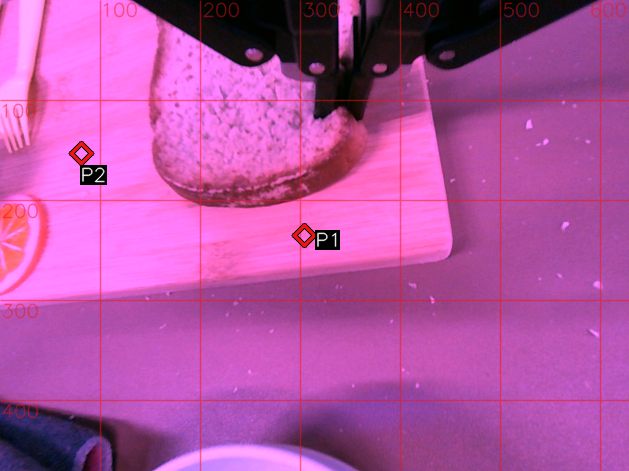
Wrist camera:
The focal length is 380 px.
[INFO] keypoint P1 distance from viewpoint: 15.8 centimetres.
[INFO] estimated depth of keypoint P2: 21.5 centimetres.
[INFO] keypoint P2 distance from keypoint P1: 14.8 centimetres.
